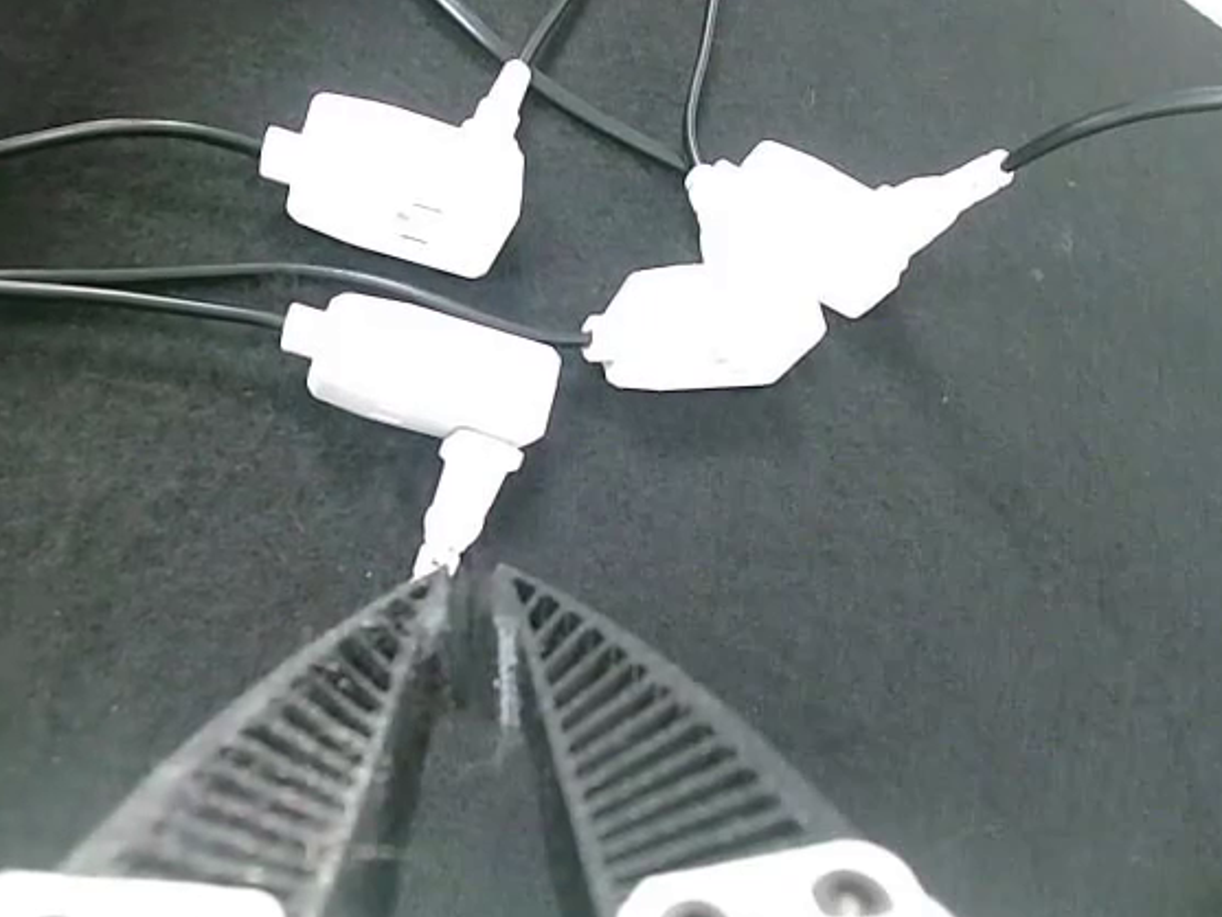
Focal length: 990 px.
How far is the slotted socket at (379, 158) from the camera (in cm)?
20.8
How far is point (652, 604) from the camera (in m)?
0.227
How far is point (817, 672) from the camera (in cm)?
23.7
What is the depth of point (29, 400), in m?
0.193
